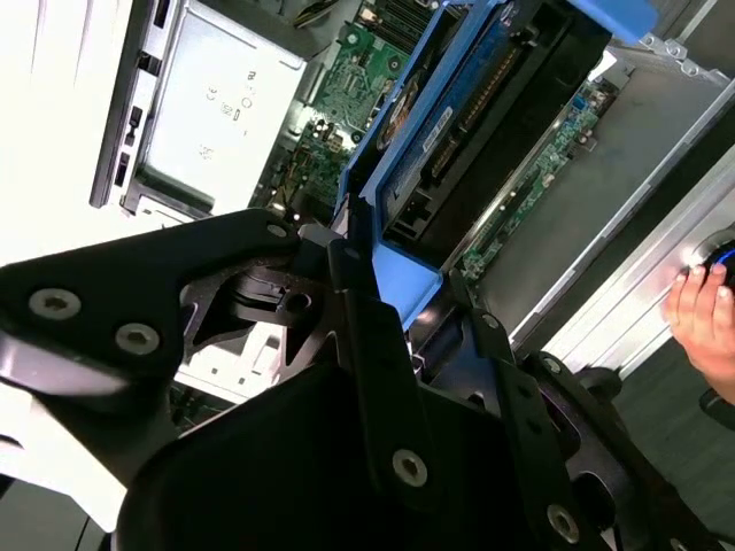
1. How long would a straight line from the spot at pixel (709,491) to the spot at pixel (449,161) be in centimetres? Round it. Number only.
265
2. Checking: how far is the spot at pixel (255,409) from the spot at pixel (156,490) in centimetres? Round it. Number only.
2
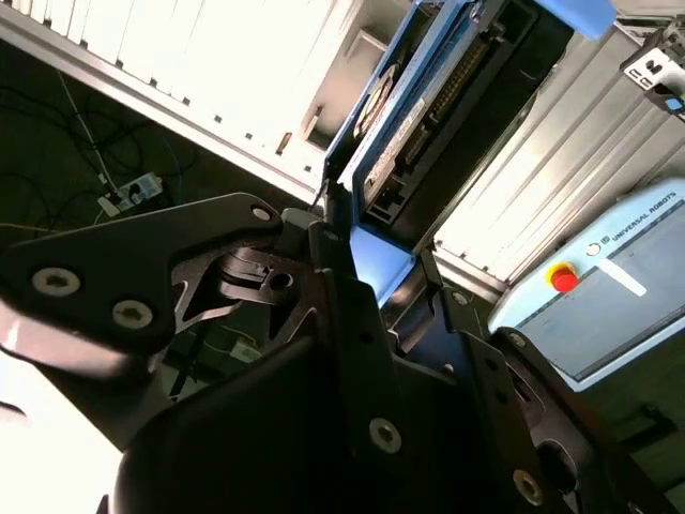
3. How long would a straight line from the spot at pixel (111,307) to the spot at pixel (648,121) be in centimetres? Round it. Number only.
59
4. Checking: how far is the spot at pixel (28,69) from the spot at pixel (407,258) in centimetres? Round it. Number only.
157
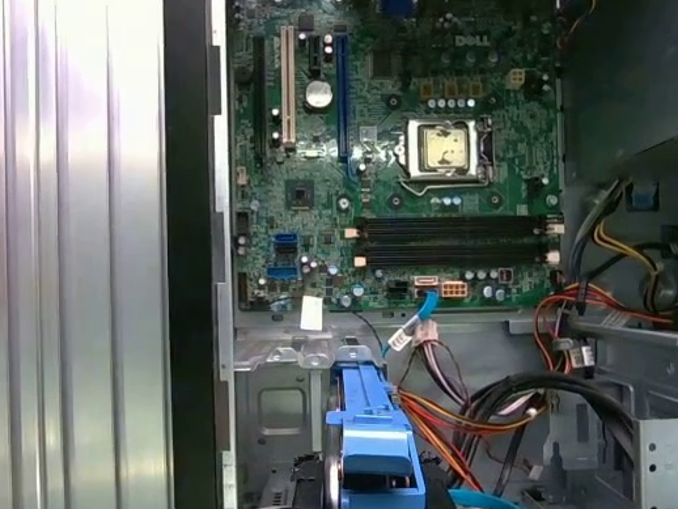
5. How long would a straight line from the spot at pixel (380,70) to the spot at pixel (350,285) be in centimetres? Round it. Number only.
16
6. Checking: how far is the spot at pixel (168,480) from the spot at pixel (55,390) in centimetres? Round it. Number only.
11
